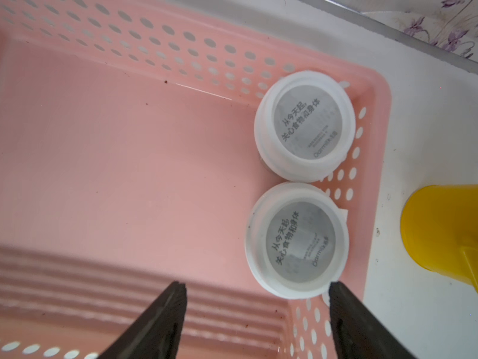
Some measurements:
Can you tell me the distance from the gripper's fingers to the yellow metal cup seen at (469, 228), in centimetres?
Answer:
18.5
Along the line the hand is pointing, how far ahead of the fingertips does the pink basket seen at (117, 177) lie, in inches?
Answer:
4.3
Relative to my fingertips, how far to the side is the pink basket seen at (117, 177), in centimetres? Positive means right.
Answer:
-13.2
